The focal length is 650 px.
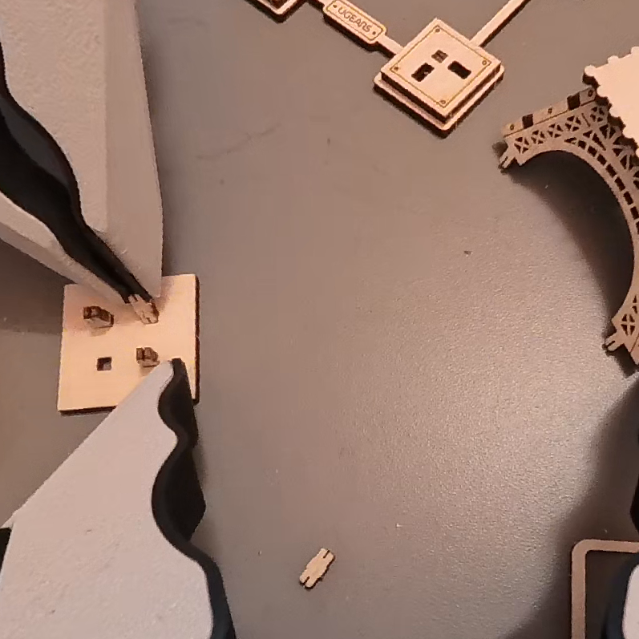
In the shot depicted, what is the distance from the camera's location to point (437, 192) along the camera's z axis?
16.8 cm

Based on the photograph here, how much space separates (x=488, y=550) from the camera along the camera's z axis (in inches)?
5.16

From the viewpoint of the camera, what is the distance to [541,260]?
0.16m

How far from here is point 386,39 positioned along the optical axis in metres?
0.18

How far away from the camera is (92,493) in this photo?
3.73 inches

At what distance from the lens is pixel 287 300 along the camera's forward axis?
0.16 m

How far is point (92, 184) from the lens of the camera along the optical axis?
0.450 feet

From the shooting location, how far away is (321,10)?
196 mm
